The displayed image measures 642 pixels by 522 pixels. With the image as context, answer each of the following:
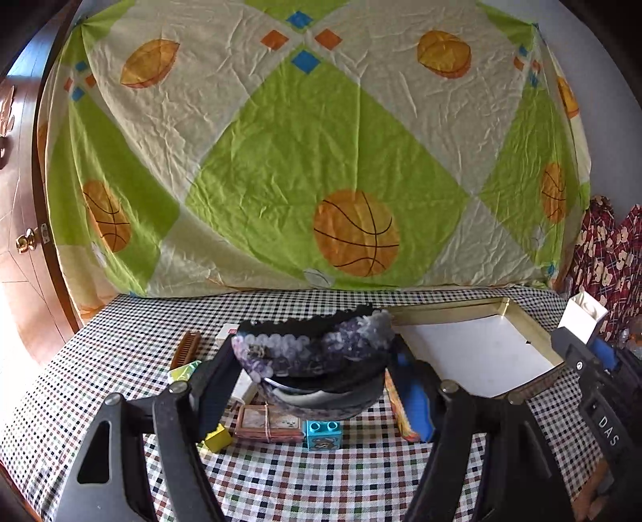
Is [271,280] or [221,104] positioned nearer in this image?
[221,104]

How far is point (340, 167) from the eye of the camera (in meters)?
0.37

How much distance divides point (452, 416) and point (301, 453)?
205mm

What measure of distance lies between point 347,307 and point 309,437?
0.920 feet

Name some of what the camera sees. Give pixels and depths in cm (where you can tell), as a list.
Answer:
- dark sequined pouch (313, 349): 9.4 cm
- orange printed box (397, 409)

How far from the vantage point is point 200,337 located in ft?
1.19

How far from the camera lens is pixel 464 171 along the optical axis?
0.37 m

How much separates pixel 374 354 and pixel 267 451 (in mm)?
196

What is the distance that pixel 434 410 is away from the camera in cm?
6.6

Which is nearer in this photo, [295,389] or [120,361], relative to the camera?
[295,389]

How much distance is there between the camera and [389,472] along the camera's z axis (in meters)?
0.17

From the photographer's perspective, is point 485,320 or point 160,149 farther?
point 485,320

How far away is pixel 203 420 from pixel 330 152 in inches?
15.23

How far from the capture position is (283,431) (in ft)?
0.69

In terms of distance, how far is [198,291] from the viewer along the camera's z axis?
47.7 cm

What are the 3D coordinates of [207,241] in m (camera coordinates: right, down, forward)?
(-0.205, -0.065, 0.440)

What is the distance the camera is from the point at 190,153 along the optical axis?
34.4cm

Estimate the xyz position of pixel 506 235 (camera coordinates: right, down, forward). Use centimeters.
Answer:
(43.3, -8.7, 42.2)
